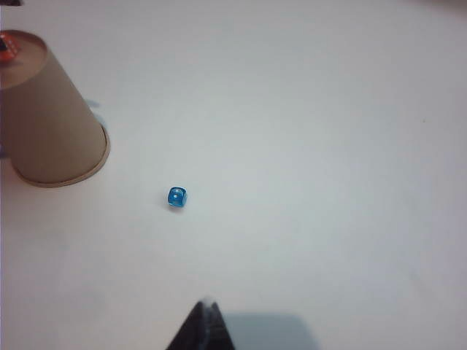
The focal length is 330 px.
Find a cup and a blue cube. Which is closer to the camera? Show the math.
Cup: pixel (47, 124), depth ~ 21.6 cm
Blue cube: pixel (177, 197), depth ~ 24.9 cm
Comparison: 21.6 < 24.9
Closer to the camera: cup
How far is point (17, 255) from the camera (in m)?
0.232
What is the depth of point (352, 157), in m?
0.294
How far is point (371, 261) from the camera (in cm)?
24.7
